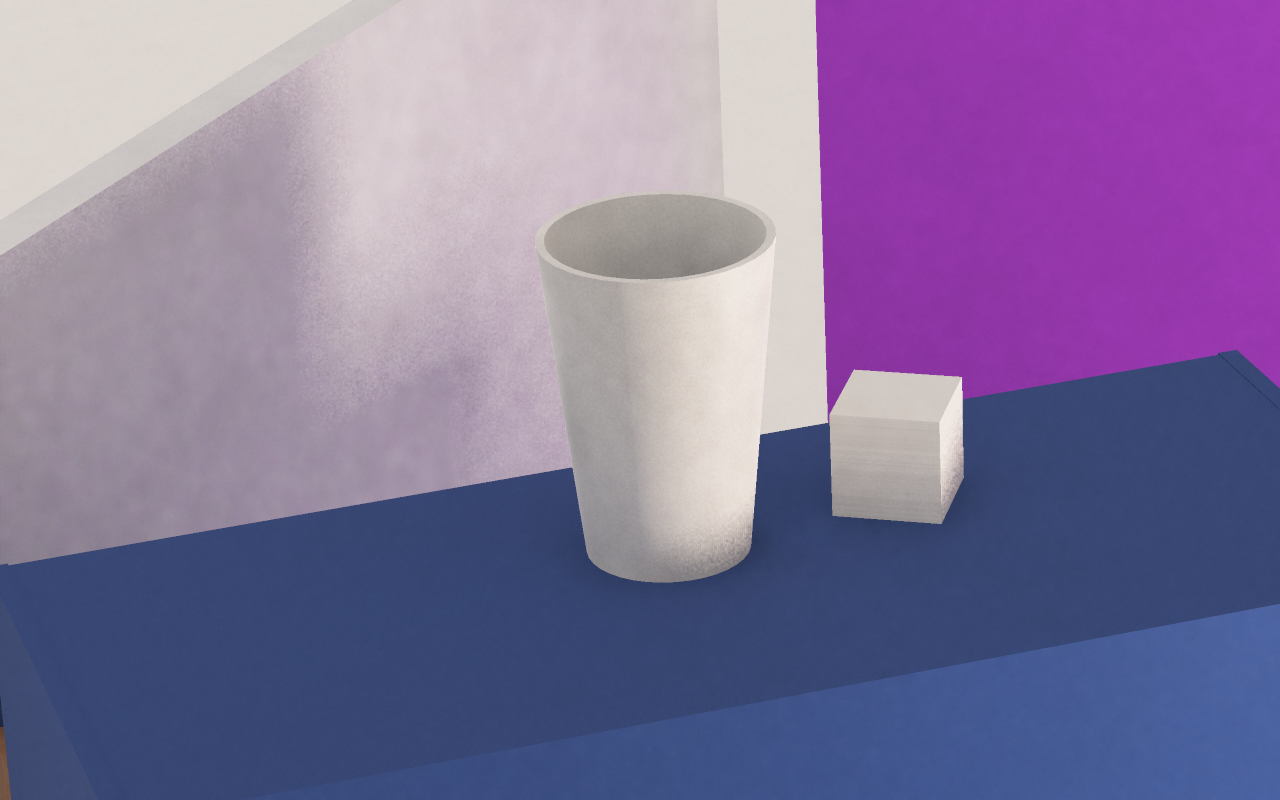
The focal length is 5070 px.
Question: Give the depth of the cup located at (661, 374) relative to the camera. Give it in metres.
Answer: 1.63

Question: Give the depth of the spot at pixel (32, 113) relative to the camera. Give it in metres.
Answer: 6.08

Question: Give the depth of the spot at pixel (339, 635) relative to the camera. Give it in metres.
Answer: 1.64

